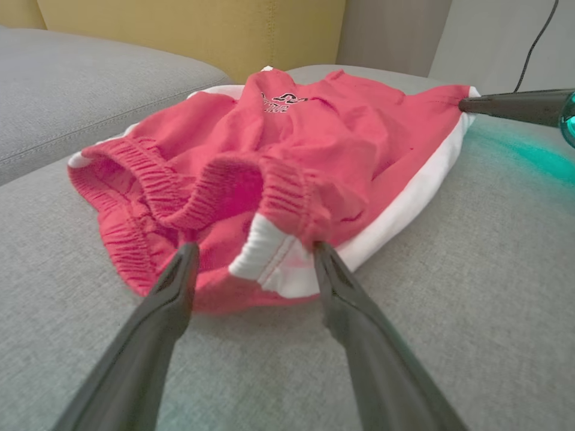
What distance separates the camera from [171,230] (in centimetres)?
13.5

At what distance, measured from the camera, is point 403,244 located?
0.168 m

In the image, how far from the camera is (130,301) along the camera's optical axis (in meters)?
0.123

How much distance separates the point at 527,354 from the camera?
0.133 m

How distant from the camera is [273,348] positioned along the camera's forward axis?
115mm

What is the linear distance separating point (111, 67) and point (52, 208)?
0.437 meters

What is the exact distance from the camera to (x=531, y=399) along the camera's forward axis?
4.65 inches

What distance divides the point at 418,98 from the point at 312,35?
45.7 centimetres

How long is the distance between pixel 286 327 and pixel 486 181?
200mm

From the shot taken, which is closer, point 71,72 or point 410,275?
point 410,275

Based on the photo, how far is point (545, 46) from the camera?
0.800m

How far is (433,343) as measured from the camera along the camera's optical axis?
128 millimetres

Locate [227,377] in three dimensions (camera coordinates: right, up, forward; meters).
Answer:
(-0.022, -0.061, 0.104)

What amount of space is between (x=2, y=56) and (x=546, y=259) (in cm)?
88.4

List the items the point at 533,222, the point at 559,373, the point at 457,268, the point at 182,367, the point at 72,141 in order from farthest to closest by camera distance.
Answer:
the point at 72,141 > the point at 533,222 > the point at 457,268 > the point at 559,373 > the point at 182,367

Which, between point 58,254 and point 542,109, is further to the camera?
point 542,109

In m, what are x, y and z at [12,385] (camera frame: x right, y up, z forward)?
(-0.101, -0.063, 0.090)

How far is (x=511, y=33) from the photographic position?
0.822 meters

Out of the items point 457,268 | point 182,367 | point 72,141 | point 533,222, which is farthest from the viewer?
point 72,141

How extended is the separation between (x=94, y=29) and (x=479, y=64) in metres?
1.163

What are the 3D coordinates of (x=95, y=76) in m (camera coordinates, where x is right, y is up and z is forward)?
(-0.316, 0.232, 0.454)

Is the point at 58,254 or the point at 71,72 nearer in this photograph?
the point at 58,254

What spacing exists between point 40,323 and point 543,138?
43.7 cm
